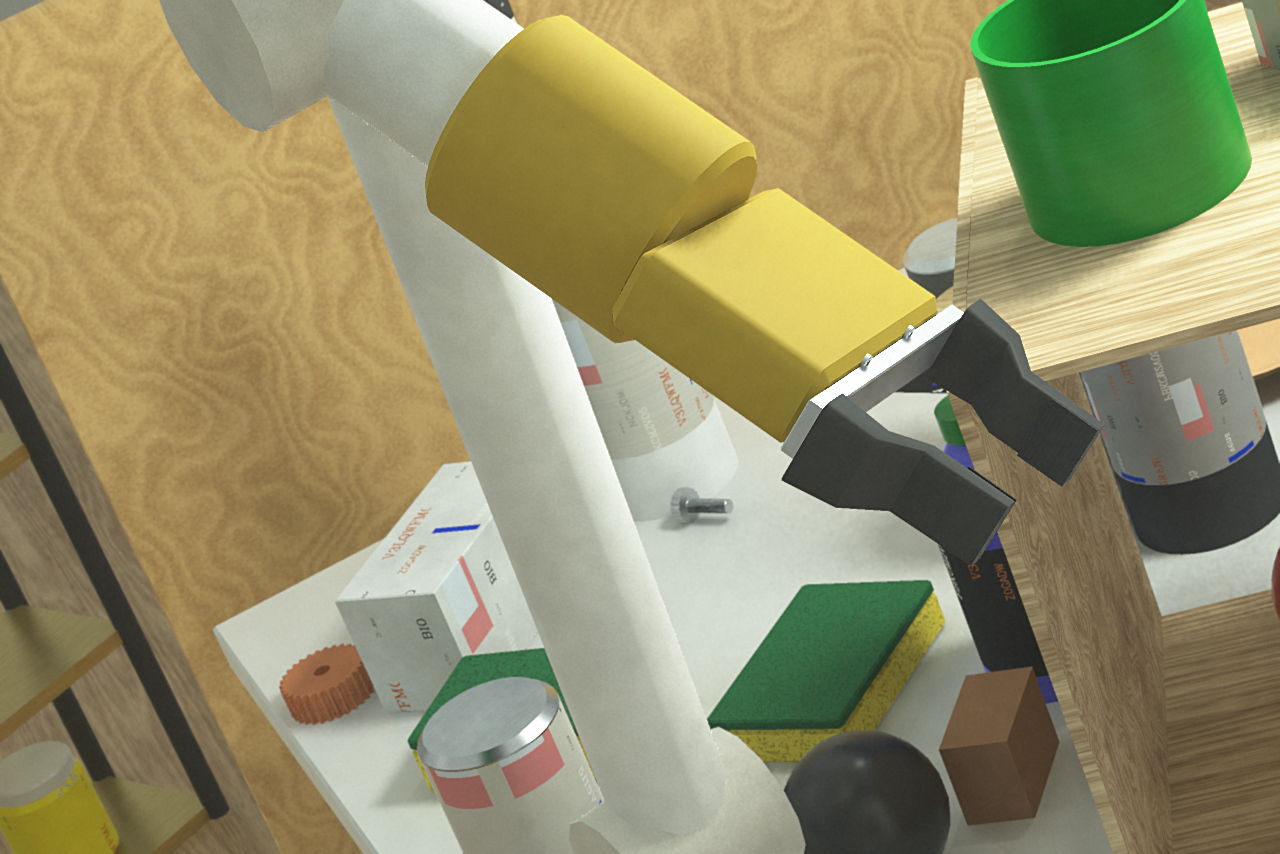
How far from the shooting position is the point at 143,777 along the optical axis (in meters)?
3.256

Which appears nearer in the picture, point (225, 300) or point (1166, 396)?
point (1166, 396)

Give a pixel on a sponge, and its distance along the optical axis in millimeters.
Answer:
(829, 665), 1655 millimeters

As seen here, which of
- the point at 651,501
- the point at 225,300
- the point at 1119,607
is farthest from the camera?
the point at 225,300

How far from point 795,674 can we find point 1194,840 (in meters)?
0.254

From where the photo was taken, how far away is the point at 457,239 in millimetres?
1237

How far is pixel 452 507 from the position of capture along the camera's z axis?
1.836m

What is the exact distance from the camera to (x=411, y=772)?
1.759m

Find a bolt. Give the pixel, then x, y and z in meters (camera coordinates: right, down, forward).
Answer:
[694,505], at (0.029, 0.042, 1.875)

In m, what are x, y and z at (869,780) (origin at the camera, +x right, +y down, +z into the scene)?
(0.097, 0.149, 1.481)

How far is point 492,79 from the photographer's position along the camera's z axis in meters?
0.998

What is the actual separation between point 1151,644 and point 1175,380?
0.445 ft

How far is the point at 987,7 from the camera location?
7.243 feet

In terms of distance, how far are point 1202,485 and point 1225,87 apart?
372mm

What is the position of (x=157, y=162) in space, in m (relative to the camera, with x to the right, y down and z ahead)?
(-0.280, -0.154, 2.043)

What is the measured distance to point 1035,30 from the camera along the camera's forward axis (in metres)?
1.366

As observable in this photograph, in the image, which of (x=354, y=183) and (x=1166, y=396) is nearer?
(x=1166, y=396)

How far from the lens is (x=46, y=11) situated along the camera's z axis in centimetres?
199.2

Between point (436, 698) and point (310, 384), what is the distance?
419mm
